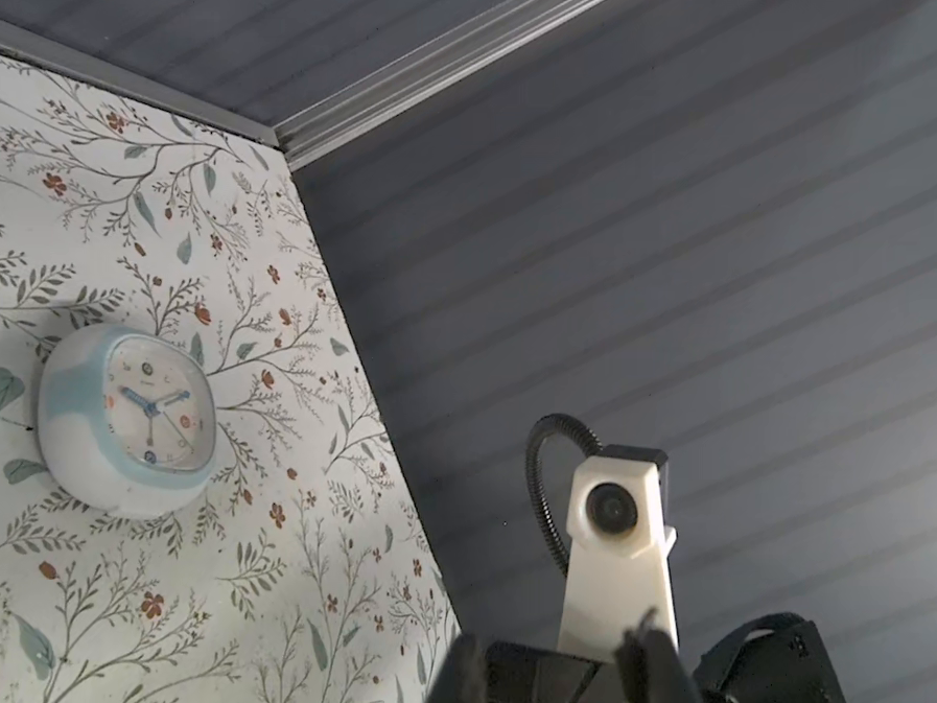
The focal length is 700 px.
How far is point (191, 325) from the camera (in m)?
0.513
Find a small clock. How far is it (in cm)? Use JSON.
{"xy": [126, 398], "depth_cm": 39.5}
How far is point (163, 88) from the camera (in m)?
0.604
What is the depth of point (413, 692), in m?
0.589
